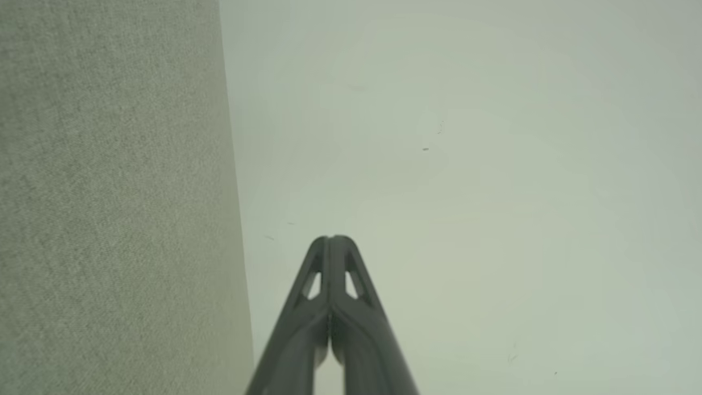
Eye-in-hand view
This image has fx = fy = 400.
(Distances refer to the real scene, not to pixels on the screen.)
Between point (158, 64) and point (421, 2), the distance is 379 mm.
From where the picture was taken, point (6, 240) is about 116 mm away.
Measured from the camera, point (421, 2) is 489 mm away.
Point (284, 97) is more remote from the camera than point (113, 172) by 378 mm.
The distance from the camera to point (490, 202) comes out to 624 mm.
